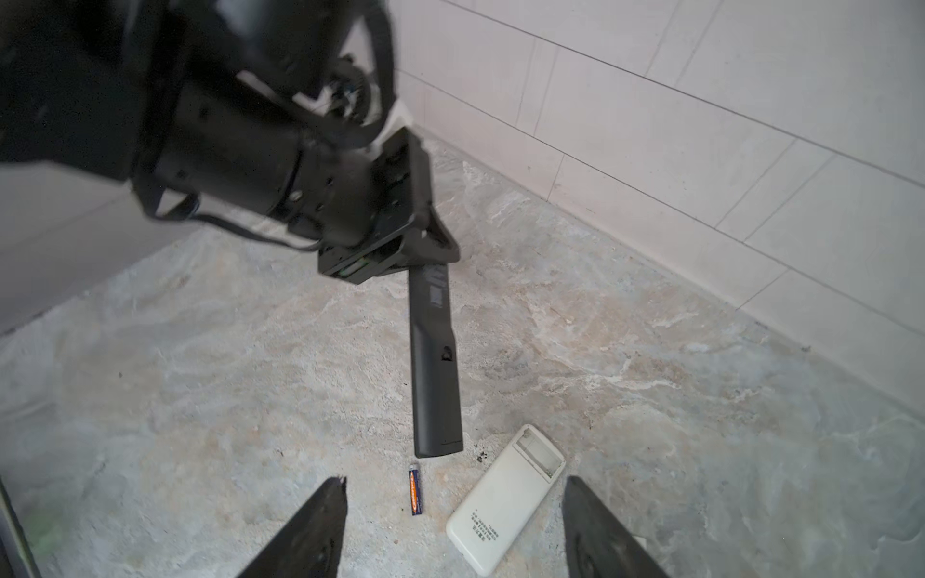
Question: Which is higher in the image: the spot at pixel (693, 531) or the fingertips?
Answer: The fingertips are higher in the image.

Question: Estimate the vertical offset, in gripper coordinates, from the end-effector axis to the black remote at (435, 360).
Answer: It's 1.9 inches down.

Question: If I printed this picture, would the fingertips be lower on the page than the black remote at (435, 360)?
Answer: Yes.

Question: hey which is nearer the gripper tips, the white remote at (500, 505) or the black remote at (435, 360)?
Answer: The black remote — that one's closer.

